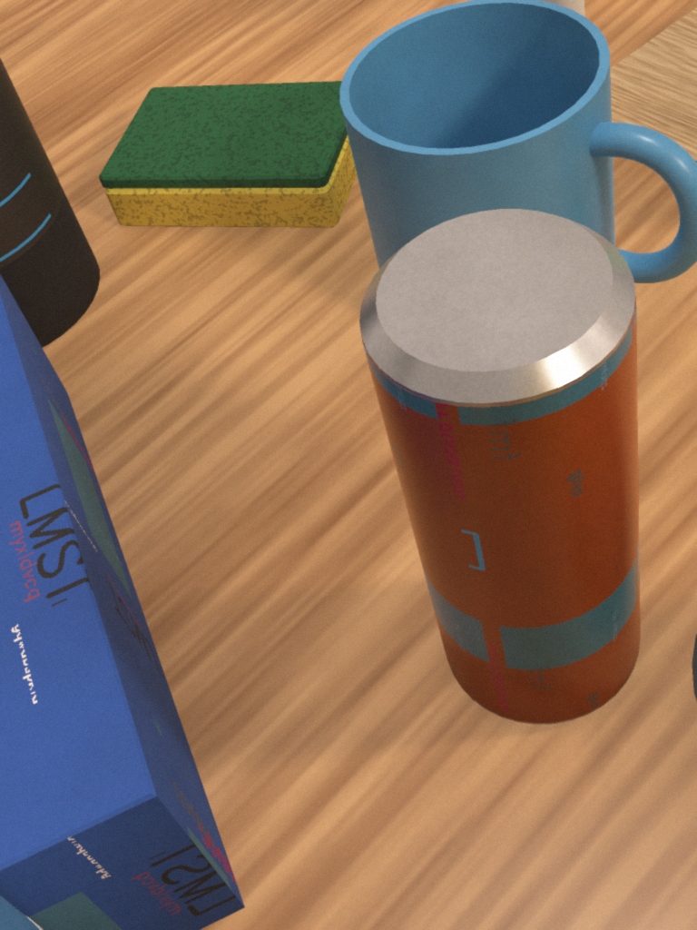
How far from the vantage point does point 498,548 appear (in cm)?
24.0

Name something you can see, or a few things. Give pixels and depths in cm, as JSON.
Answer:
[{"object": "can", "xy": [517, 451], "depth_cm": 21.5}]

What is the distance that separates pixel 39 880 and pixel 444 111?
288mm

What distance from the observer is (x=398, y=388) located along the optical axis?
21.4cm

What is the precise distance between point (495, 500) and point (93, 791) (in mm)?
103

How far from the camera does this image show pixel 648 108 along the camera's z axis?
1.470ft

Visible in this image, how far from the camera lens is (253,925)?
0.939 ft

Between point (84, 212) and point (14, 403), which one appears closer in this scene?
point (14, 403)

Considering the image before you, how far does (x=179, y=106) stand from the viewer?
0.48 m

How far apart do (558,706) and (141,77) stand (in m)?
0.40

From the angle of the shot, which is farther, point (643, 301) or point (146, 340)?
point (146, 340)

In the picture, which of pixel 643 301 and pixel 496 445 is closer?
pixel 496 445

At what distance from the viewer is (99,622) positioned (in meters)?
0.27

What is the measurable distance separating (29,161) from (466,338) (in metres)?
0.25

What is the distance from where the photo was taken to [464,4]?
38.1 cm

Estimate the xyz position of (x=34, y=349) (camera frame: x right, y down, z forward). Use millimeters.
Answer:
(-104, -38, 379)

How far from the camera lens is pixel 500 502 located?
0.23 meters

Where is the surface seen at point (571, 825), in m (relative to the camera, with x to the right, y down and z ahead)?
(0.056, 0.090, 0.286)
